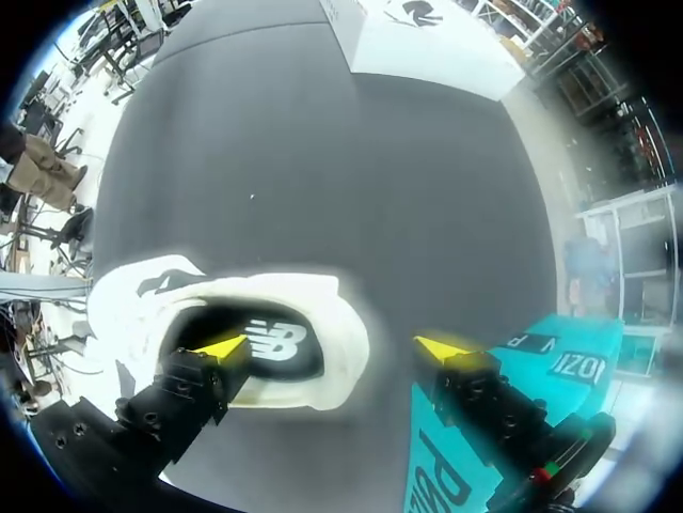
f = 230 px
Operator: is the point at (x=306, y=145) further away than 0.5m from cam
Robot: No.
